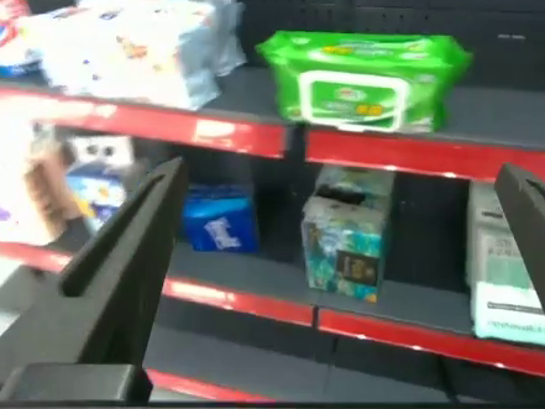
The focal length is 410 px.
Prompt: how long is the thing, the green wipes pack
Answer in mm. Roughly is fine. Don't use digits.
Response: one hundred ninety-three millimetres

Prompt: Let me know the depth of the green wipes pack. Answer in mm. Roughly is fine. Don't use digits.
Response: four hundred thirty-two millimetres

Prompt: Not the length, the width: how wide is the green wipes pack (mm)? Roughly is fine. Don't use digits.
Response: one hundred eight millimetres

